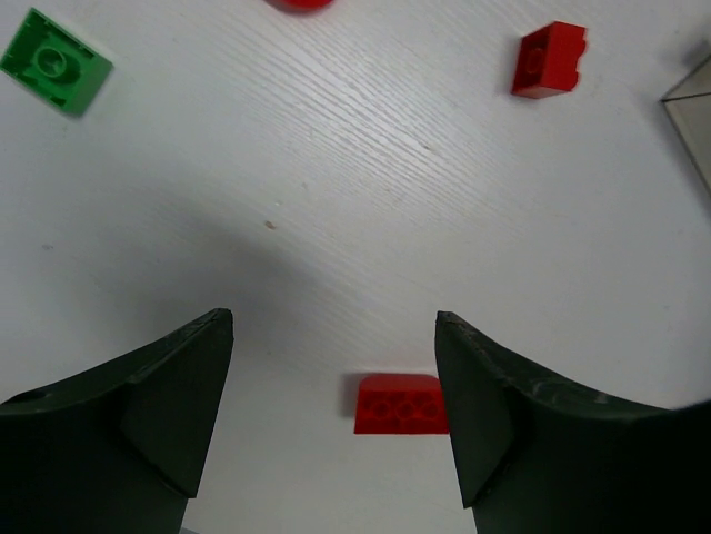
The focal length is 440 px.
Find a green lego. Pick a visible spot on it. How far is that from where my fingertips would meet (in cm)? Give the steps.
Where the fingertips would meet: pixel (331, 320), depth ≈ 14.9 cm
Green lego: pixel (46, 58), depth ≈ 20.1 cm
Ahead = object depth − fingertip depth = 20.1 − 14.9 = 5.2 cm
Right of the fingertips ≈ -13.5 cm
Down from the fingertips ≈ -11.6 cm
Straight-line distance = √(ahead² + right² + down²) = √(5.2² + (-13.5)² + (-11.6)²) = 18.5 cm
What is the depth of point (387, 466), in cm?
30.6
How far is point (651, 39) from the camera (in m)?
0.262
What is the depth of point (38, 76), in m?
0.203
